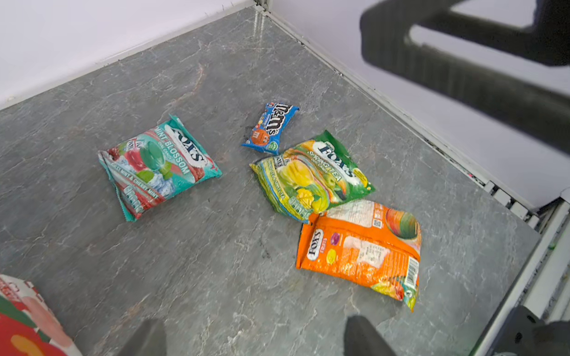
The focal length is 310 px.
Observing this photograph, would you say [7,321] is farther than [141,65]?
No

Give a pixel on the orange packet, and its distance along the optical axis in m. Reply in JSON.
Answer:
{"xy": [359, 252], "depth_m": 0.420}

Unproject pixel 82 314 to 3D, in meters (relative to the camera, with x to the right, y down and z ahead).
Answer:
(-0.244, 0.153, 0.353)

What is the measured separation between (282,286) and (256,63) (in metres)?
0.42

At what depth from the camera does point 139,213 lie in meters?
0.40

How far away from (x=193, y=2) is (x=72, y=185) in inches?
18.03

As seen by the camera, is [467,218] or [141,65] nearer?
[467,218]

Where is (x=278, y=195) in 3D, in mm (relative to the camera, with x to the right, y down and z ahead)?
(-12, 23, 449)

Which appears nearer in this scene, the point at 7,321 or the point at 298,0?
the point at 7,321

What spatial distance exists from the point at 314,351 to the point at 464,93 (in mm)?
365

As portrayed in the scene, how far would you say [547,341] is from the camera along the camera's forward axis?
0.32 meters

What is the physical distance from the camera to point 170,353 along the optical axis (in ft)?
1.16

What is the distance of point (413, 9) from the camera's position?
0.09 m

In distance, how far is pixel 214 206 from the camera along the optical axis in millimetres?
452

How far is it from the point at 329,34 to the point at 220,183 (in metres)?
0.45

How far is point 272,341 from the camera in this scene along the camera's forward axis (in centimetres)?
38.1

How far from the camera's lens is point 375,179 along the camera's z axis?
0.53 meters

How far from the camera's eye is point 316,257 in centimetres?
42.4
